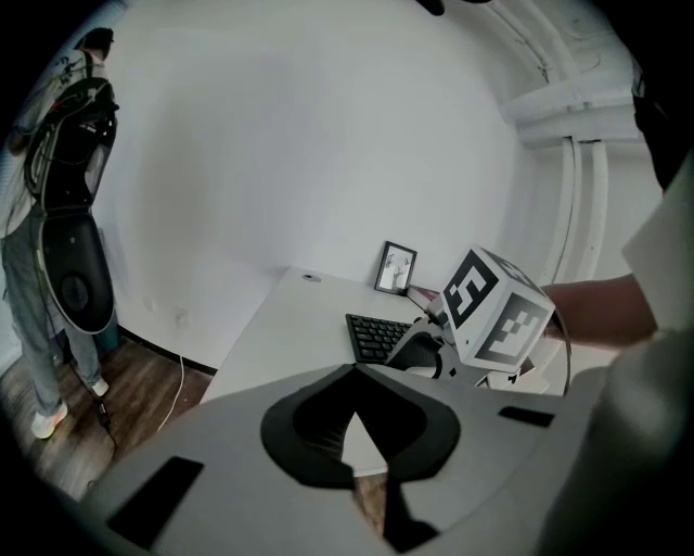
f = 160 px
Depth estimate for the keyboard @ column 373, row 335, please. Answer: roughly 28.9 cm
Work out how far pixel column 244, row 277 is from the keyboard @ column 373, row 335. Answer: roughly 57.0 cm
distance camera pixel column 435, row 188 Answer: roughly 60.1 cm
Do you think pixel column 470, row 283 or pixel column 291, row 274 is closer to the camera? Answer: pixel column 470, row 283
What depth does the camera see pixel column 244, row 277 at? Answer: roughly 59.9 cm
What's the as-the-crow-flies distance from pixel column 336, row 222 to pixel column 393, row 291? Answer: roughly 35.7 cm
Pixel column 393, row 291 — depth? Answer: roughly 66.2 cm
